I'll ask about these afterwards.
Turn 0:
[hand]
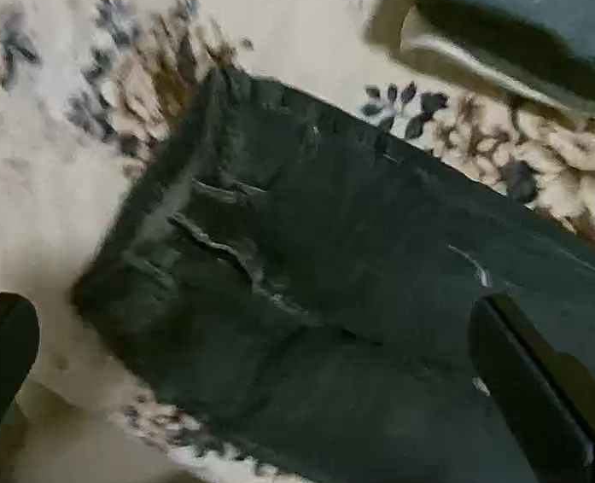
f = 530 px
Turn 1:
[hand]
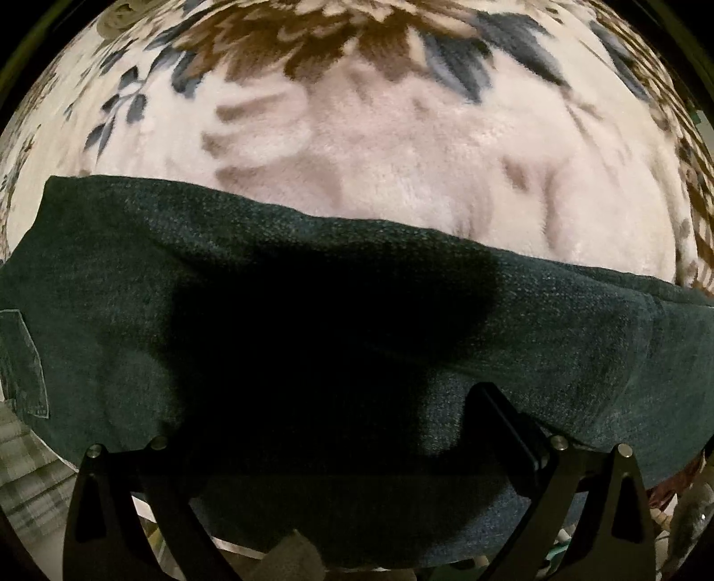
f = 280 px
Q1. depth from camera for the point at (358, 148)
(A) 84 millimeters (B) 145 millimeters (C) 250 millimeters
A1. (B) 145 millimeters

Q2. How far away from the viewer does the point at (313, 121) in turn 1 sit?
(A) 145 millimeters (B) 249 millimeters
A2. (A) 145 millimeters

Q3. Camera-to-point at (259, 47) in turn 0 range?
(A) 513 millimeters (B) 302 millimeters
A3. (A) 513 millimeters

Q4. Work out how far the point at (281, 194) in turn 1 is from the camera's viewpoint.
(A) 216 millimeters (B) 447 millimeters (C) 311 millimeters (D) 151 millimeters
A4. (D) 151 millimeters

